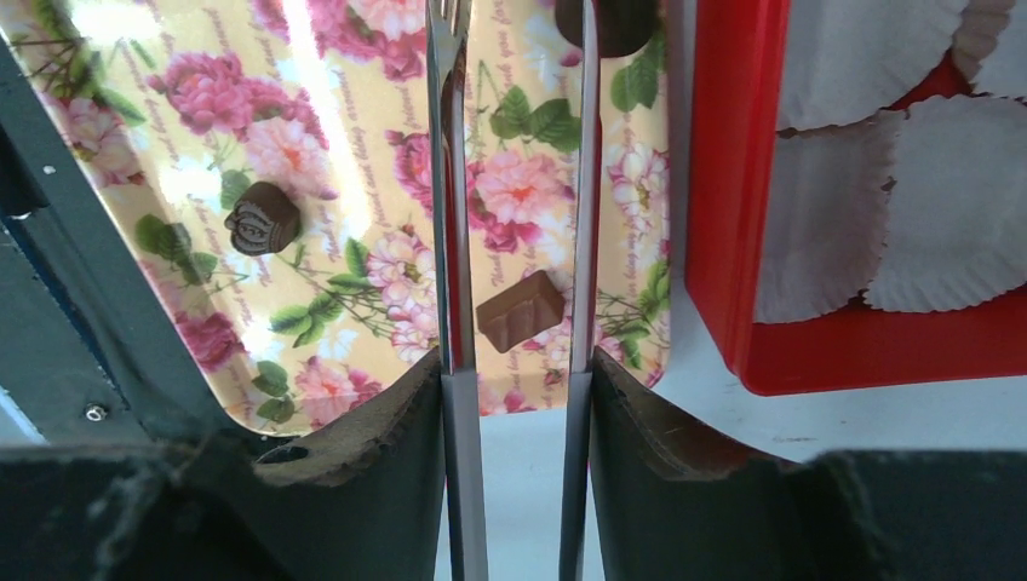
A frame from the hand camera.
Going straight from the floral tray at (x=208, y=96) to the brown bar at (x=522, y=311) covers 14 centimeters.
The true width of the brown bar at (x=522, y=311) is 2 centimeters.
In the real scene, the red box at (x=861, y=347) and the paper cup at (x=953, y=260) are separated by 6 centimeters, point to point.
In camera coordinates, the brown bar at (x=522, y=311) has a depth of 22 centimeters.
